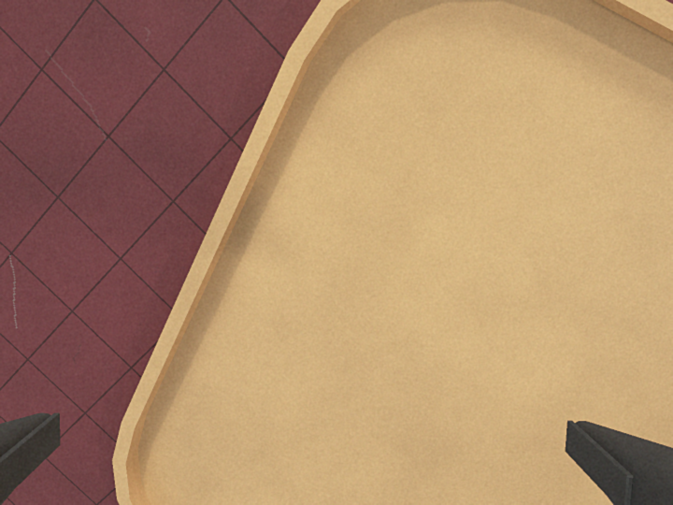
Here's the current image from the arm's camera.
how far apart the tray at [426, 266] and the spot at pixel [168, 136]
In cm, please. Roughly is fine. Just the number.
10

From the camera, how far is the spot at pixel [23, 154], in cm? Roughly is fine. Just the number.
21

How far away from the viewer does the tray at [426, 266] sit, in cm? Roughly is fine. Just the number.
19

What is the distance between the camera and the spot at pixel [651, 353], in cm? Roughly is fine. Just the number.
19

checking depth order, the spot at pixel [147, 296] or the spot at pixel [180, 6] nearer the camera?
spot at pixel [180, 6]

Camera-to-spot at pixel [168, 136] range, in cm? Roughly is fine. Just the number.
20

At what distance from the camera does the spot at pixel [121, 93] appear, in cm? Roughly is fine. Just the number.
20

